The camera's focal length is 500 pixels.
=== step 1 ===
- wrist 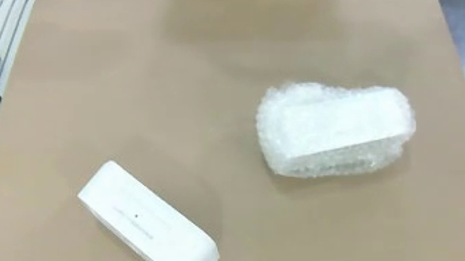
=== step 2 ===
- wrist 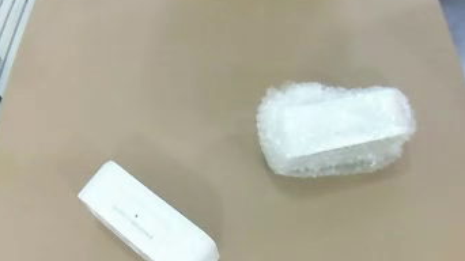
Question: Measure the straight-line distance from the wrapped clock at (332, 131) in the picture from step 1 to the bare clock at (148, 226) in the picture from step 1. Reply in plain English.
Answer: distance from the wrapped clock at (332, 131) in the picture from step 1 to the bare clock at (148, 226) in the picture from step 1 is roughly 189 millimetres

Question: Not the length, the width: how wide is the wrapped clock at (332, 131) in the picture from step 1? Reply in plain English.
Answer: To fit around the wrapped clock at (332, 131) in the picture from step 1, the fingers should spread 91 millimetres.

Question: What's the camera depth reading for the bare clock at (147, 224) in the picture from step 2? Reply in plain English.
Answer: The camera depth at the bare clock at (147, 224) in the picture from step 2 is 417 millimetres.

